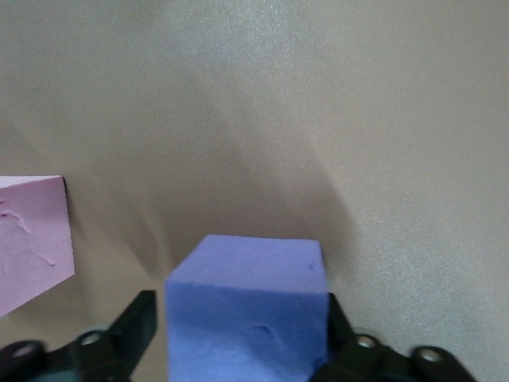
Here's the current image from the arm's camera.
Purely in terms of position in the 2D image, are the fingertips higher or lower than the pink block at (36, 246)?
In the 2D image, the fingertips appear lower than the pink block at (36, 246).
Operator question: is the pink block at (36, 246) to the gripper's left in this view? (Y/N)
Y.
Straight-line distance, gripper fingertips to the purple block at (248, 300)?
Close to 6.3 cm.
